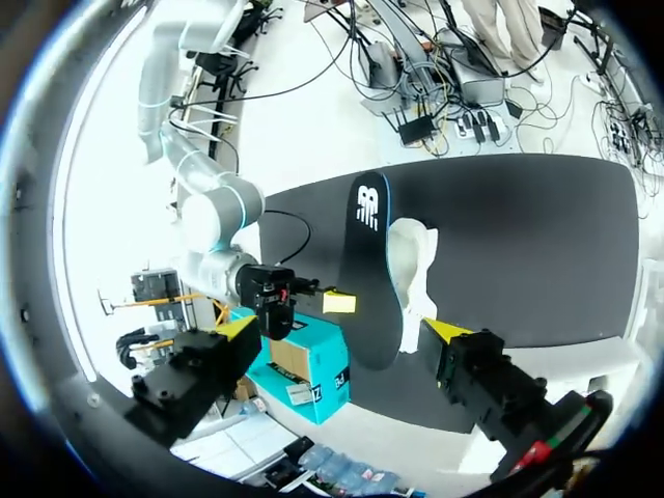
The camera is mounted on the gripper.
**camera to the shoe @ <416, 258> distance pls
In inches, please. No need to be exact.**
Roughly 15 inches.

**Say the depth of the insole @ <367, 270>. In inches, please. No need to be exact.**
It's about 10 inches away.

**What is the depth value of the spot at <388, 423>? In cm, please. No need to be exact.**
I'd estimate 130 centimetres.

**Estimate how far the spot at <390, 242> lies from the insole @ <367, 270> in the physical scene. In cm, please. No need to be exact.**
approx 15 centimetres

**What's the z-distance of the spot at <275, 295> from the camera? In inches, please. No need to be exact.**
11 inches from the camera.

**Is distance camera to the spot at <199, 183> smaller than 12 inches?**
no

